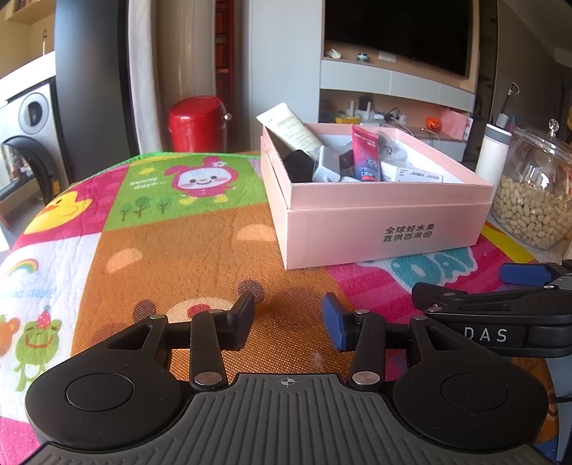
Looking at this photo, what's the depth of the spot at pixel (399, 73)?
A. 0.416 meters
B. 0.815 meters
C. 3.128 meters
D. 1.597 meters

D. 1.597 meters

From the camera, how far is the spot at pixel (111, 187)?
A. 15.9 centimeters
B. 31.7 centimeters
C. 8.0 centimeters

B. 31.7 centimeters

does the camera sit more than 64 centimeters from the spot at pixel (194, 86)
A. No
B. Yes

B. Yes

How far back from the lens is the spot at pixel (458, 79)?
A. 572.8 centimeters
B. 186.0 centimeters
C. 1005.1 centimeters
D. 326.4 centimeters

B. 186.0 centimeters

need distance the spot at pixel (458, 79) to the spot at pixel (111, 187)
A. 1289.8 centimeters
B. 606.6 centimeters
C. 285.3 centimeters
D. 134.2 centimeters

C. 285.3 centimeters

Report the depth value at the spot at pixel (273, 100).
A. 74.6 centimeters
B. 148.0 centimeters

B. 148.0 centimeters

